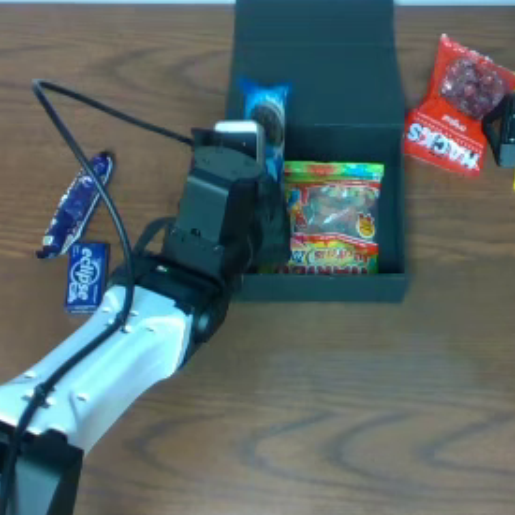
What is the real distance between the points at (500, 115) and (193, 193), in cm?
33.0
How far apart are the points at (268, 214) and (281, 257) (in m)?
0.04
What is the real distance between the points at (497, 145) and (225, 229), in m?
0.29
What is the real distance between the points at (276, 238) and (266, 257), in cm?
2.2
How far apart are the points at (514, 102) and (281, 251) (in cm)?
24.8
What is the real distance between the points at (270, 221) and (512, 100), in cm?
24.3
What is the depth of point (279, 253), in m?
0.79
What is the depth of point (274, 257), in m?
0.80
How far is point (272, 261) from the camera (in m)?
0.80
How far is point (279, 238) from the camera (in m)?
0.79
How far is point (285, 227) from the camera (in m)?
0.78
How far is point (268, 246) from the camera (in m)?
0.79
